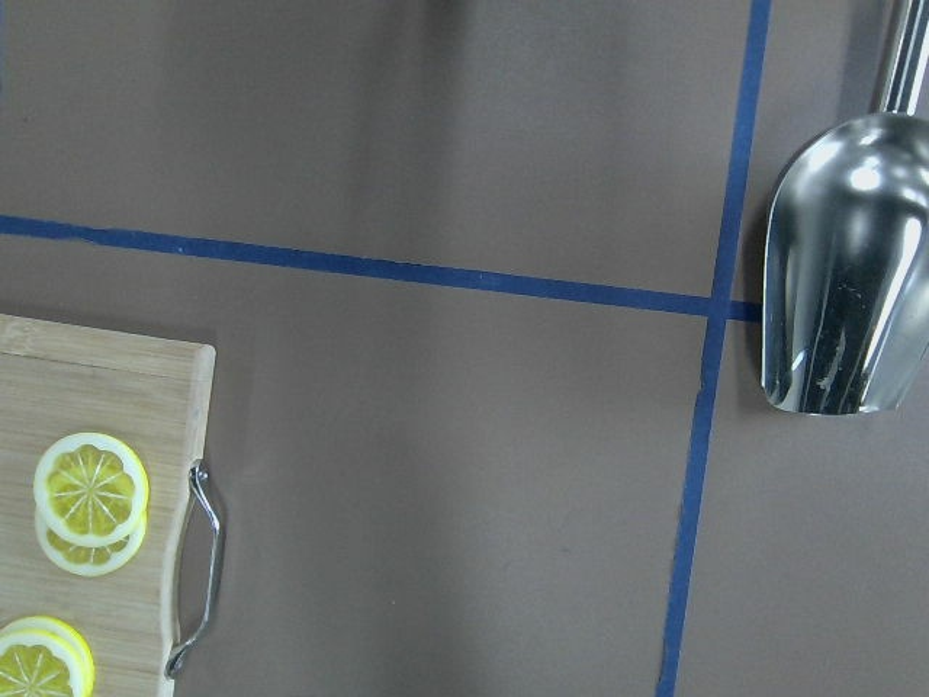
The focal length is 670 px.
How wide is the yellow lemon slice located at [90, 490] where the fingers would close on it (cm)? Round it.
6 centimetres
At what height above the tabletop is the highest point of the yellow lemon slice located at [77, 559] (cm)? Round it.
2 centimetres
